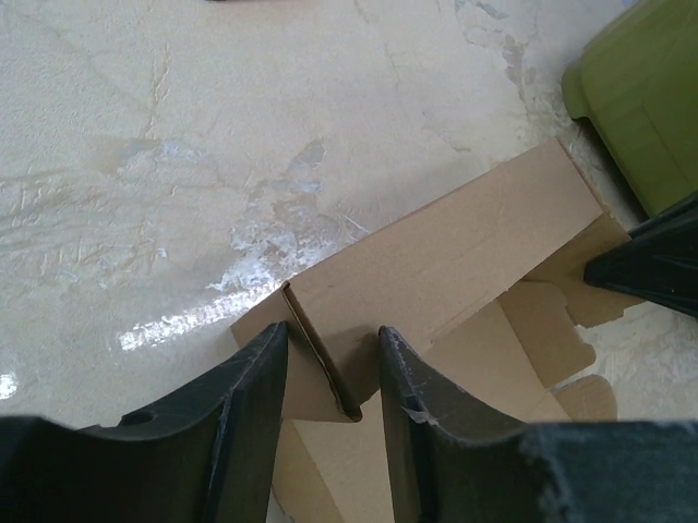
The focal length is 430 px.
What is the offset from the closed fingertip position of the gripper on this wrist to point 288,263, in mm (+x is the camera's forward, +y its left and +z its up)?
(91, 30, 25)

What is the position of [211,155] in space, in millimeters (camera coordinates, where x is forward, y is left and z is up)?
(235, 81, 61)

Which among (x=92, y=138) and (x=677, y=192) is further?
(x=677, y=192)

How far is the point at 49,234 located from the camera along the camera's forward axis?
190 mm

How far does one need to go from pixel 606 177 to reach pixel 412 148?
0.779 feet

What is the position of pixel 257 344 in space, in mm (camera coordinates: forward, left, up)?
(121, 28, -23)

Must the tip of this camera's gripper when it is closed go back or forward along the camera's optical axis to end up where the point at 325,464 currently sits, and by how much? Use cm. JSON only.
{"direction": "forward", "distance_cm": 6.5}

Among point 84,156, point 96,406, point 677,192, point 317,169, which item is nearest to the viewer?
point 96,406

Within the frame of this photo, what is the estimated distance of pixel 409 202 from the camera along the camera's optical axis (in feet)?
0.960

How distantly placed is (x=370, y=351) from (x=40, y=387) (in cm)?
14.0

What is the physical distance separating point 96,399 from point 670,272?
0.273 m

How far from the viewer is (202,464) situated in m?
0.063

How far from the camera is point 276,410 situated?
12.3 cm

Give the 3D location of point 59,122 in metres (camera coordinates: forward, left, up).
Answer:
(0.204, 0.144, 0.069)

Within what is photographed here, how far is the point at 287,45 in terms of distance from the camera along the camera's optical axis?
0.922ft

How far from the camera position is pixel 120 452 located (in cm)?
4.3

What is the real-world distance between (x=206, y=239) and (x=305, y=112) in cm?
10.9

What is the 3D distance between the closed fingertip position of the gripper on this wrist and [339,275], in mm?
21

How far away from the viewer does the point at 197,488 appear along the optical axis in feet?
0.202

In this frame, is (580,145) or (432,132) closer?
(432,132)

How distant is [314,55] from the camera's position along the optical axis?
0.289m

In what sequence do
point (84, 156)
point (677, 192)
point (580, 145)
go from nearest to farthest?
1. point (84, 156)
2. point (677, 192)
3. point (580, 145)

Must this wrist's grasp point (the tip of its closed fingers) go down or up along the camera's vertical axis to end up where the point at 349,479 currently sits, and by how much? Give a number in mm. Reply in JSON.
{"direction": "down", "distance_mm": 85}

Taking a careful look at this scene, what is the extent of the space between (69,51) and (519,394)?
33.2cm

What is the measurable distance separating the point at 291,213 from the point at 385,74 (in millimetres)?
143

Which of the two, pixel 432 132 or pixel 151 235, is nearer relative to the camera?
pixel 151 235

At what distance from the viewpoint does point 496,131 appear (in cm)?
35.8
